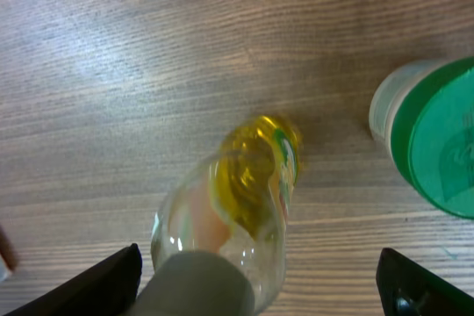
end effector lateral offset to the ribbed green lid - right: 8.0 centimeters
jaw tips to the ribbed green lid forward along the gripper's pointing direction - 3.0 centimeters
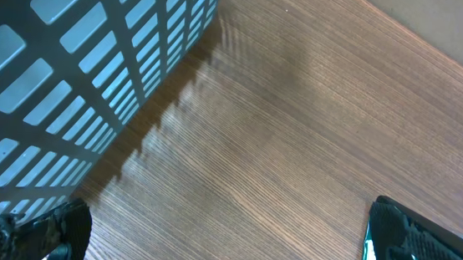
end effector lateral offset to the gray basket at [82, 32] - left: 6.9 centimeters
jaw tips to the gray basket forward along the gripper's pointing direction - 5.9 centimeters
